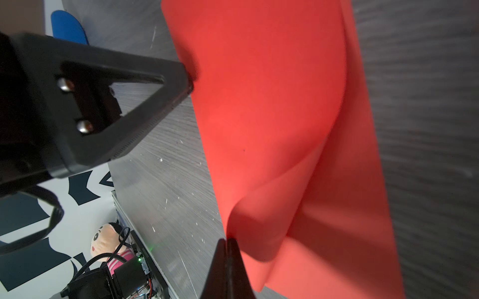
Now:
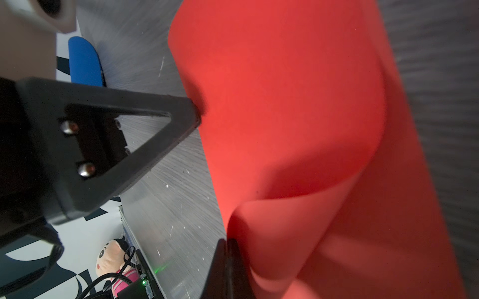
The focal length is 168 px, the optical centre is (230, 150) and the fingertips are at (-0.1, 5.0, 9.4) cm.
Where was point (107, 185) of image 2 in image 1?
[105, 142]
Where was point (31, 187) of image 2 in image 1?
[33, 141]
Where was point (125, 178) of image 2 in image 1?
[122, 137]
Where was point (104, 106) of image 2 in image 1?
[99, 66]
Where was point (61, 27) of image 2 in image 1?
out of view
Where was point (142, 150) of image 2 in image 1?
[137, 111]
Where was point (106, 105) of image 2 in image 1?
[101, 65]
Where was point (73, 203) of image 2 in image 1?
[74, 157]
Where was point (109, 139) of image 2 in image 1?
[105, 103]
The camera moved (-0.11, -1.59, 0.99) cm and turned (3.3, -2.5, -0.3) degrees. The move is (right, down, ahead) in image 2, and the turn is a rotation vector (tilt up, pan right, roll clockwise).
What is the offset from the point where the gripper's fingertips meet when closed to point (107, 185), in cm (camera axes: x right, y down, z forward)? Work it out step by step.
Match in image 1: (105, 142)
Lens distortion: small, but non-square pixels can throw off triangulation
Depth by eye ≈ 8.8 cm
Right of the camera = (x - centre x) · depth / focal length = (107 - 230) · 8.8 / 168 = -6.4 cm
Down from the camera = (y - centre y) · depth / focal length = (185 - 150) · 8.8 / 168 = 1.8 cm
Offset = (right, down, depth) - fingertips = (-6.4, 1.8, 8.8) - (-0.1, 5.0, 9.4) = (-6.3, -3.2, -0.6) cm
Between the fingers? no
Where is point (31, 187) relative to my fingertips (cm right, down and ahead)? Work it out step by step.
Match in image 1: (33, 141)
Lens distortion: small
With the camera's turn undone = (33, 141) rotated by (-3.3, 2.5, 0.3) degrees = (50, 150)
Disparity in y = 150 - 187 = -37 px
Pixels from centre = 150 - 150 = 0 px
Depth = (focal length · move down - pixels from centre · move ahead) / disparity = (168 · (-1.59) - 0 · 0.99) / (-37) = (-267.12 - 0) / (-37) = -267.12 / (-37) = 7.2 cm
Right of the camera = (x - centre x) · depth / focal length = (31 - 230) · 7.2 / 168 = -8.5 cm
Down from the camera = (y - centre y) · depth / focal length = (187 - 150) · 7.2 / 168 = 1.6 cm
Offset = (right, down, depth) - fingertips = (-8.5, 1.6, 7.2) - (-0.1, 5.0, 9.4) = (-8.4, -3.4, -2.2) cm
Between the fingers? no
